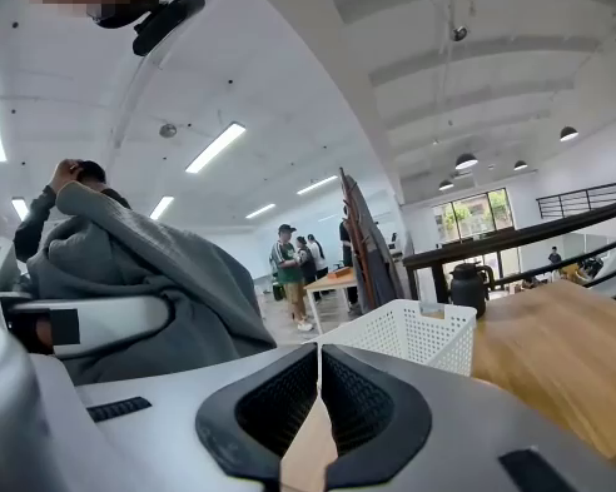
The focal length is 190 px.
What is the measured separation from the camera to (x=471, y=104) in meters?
2.72

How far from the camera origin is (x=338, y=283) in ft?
6.60

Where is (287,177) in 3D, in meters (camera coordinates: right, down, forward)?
(-0.600, -1.966, 5.223)

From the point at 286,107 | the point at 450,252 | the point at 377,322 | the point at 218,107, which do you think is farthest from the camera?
the point at 286,107

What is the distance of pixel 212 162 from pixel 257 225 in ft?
9.17

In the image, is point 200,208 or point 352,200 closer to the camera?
point 352,200

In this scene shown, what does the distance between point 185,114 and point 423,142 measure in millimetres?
5298

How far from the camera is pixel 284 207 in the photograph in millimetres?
6303

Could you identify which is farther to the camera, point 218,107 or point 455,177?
point 455,177

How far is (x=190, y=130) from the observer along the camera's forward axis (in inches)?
100.96

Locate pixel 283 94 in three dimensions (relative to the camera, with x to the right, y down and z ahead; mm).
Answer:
(-397, -2288, 2417)

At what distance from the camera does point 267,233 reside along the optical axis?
6.17 meters

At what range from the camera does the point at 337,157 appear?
4.67 metres

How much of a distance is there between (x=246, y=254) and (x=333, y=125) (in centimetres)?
435.0

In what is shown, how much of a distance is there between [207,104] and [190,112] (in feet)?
0.90

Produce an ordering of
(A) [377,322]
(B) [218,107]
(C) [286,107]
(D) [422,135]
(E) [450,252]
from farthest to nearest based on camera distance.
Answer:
(D) [422,135], (C) [286,107], (B) [218,107], (E) [450,252], (A) [377,322]

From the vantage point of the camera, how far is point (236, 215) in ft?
19.11

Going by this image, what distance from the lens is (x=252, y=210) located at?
236.34 inches

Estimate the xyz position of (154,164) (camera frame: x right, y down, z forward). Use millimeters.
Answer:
(-2999, -1577, 2990)

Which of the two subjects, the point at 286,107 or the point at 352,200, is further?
the point at 286,107

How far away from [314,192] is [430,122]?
12.491 ft

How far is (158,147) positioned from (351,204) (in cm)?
349.5

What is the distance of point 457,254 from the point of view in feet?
2.52
